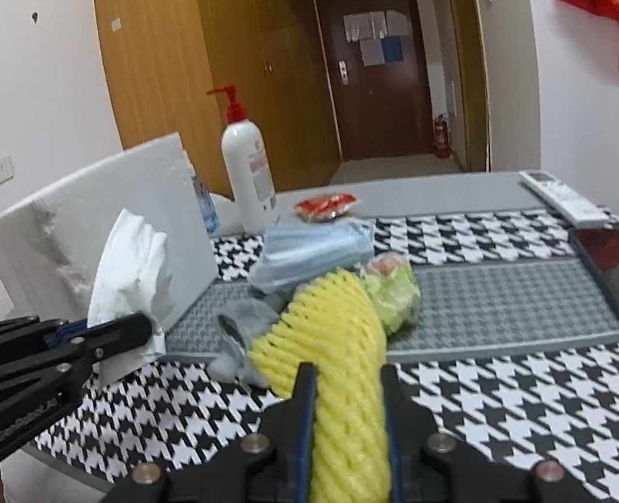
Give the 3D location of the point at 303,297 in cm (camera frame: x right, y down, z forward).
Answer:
(-0.3, 2.0, 15.8)

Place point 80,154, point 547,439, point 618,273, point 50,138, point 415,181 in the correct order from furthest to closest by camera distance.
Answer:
point 80,154 > point 50,138 > point 415,181 > point 618,273 > point 547,439

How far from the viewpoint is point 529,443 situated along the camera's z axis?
0.142 meters

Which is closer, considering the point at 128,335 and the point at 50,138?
the point at 128,335

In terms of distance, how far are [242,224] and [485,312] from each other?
14.58 inches

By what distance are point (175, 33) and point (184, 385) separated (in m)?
1.582

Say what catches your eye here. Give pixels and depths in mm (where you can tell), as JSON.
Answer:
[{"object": "pump bottle", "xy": [243, 163], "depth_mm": 436}, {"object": "remote", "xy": [562, 196], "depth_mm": 358}, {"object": "yellow foam net", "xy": [335, 352]}, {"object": "red packet", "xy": [326, 206], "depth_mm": 454}]

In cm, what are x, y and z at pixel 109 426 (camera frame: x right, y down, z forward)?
(-15.4, 12.5, 21.7)

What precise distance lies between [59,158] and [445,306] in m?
1.588

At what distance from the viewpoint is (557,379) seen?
17.2 centimetres

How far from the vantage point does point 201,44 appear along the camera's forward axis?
131.3 centimetres

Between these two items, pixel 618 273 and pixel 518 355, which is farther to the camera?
pixel 618 273

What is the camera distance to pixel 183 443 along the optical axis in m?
0.197

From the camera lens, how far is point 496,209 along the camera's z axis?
1.325ft

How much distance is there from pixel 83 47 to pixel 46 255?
67.04 inches

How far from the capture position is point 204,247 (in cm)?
36.6

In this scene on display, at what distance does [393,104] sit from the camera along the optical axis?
3561 mm

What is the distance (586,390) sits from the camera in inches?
6.15
